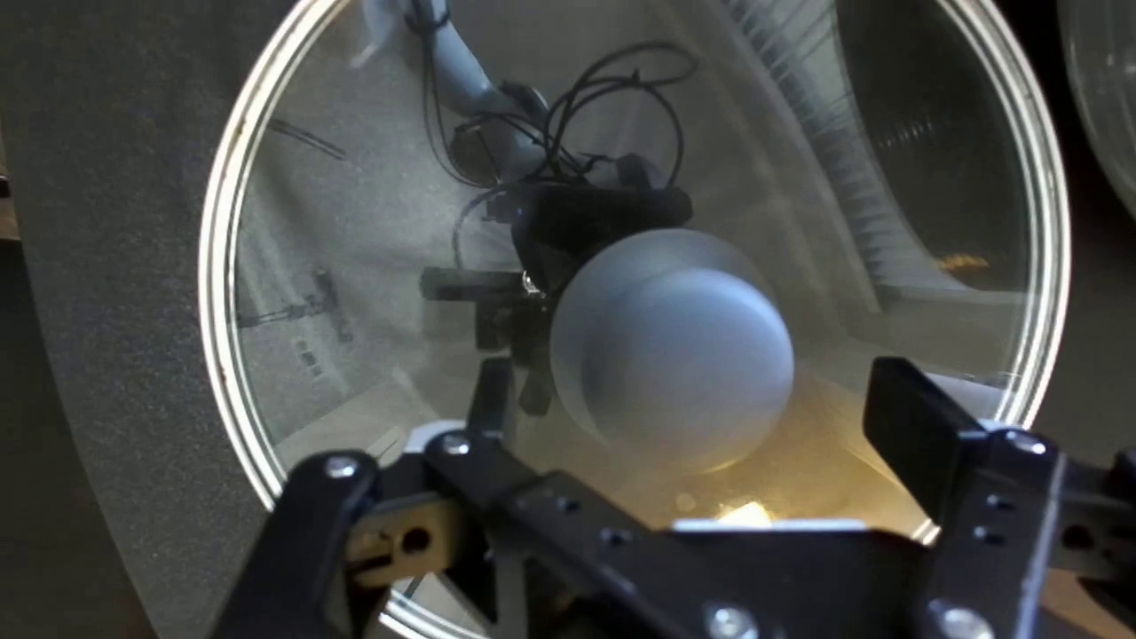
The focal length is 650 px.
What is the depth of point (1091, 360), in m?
0.22
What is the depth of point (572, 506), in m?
0.09
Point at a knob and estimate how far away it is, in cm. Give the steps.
Pixel: (688, 359)
Opposite edges: (611, 244), (726, 465)
Size in the image = √((726 - 611)² + (465 - 244)²) = 249 px
True size ≈ 6.2 cm
Depth = focal length × true size / size in the image = 650 × 6.2 / 249 = 16.2 cm
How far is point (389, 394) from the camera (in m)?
0.21
